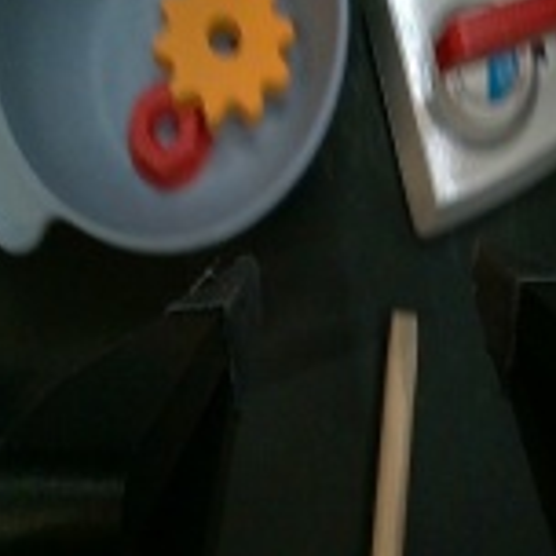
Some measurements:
Find the distance between the surface at (371,466) and the camera.
approx. 24.5 cm
Find the depth of the surface at (539,539).
approx. 24.1 cm
In this picture, how far from the camera is the surface at (466,301)?
approx. 24.6 cm
What is the direct line distance between the surface at (466,301) and the surface at (539,539)?
approx. 8.1 cm
Give me the depth of the surface at (111,323).
approx. 24.9 cm
Any idea how far the surface at (111,323) is from the surface at (371,466)?
approx. 11.7 cm
